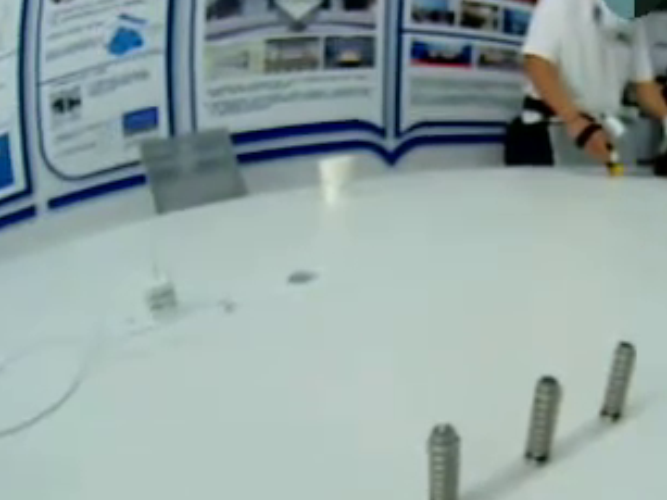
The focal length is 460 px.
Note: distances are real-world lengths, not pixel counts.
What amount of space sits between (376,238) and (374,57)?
1820mm

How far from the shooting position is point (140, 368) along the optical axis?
397mm

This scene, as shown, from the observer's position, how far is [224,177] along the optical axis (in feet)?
6.39

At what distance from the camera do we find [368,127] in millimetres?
2340

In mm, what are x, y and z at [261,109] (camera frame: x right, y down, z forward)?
(-373, -670, 2148)

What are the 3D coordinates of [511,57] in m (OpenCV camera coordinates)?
(0.964, -1.182, 2.436)

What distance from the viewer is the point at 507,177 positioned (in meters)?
1.18

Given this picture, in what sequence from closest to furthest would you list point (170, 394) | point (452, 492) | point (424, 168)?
point (452, 492), point (170, 394), point (424, 168)

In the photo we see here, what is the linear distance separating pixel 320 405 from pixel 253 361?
9.3 centimetres

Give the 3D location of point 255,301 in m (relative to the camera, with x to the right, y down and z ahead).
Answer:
(-0.089, 0.054, 0.511)

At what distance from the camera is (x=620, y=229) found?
26.71 inches

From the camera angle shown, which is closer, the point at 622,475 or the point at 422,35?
the point at 622,475

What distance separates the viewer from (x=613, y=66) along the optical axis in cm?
131.6

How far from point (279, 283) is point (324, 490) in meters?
0.33

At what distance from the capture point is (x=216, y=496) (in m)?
0.24

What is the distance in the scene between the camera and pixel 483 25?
2.32 meters

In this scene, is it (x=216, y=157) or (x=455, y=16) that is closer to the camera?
(x=216, y=157)

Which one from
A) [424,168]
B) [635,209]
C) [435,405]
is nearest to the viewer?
[435,405]

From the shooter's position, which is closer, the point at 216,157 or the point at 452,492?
the point at 452,492

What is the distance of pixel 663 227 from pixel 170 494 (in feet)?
2.80

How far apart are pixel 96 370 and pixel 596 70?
160.4 cm

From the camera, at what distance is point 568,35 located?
1292 mm

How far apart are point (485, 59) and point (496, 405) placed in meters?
2.53
